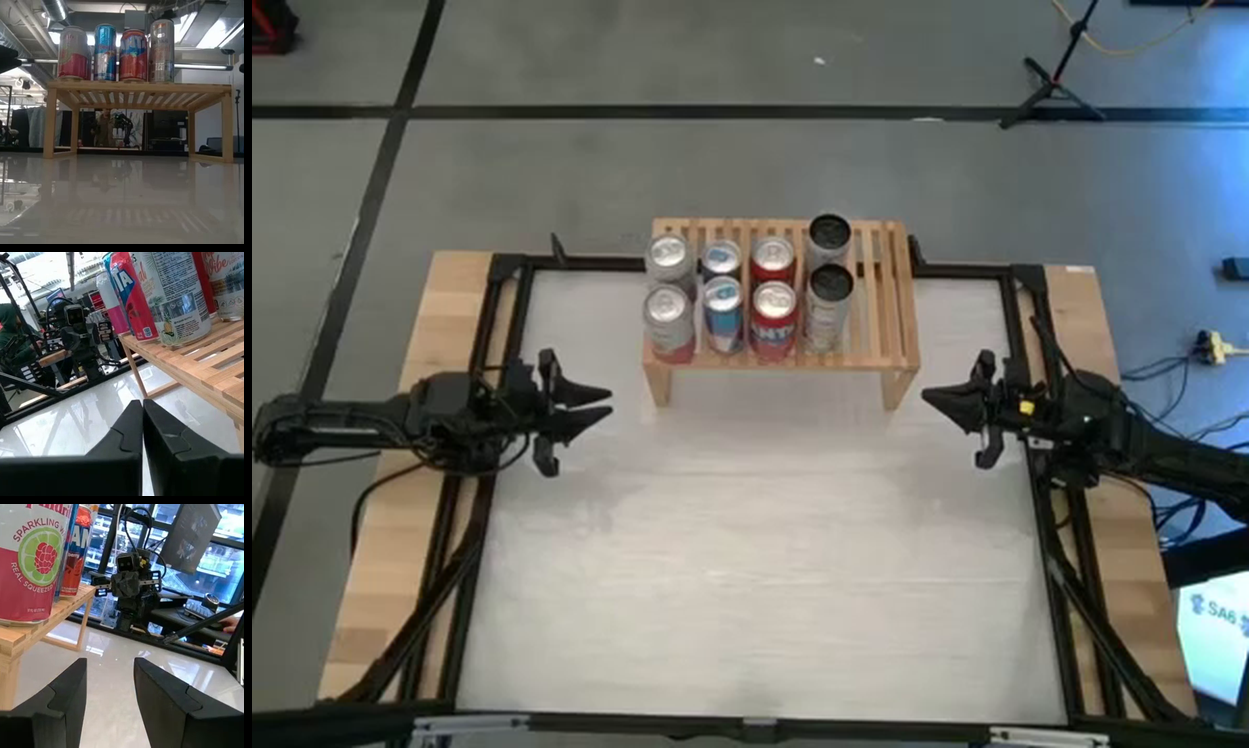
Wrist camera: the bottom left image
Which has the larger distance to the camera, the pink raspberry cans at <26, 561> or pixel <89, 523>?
pixel <89, 523>
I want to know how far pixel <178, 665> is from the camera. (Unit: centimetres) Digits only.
67.6
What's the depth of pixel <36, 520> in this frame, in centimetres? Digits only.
13.8
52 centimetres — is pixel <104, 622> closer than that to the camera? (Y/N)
N
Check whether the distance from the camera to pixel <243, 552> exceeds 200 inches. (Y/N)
N
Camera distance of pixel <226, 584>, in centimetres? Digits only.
351.8
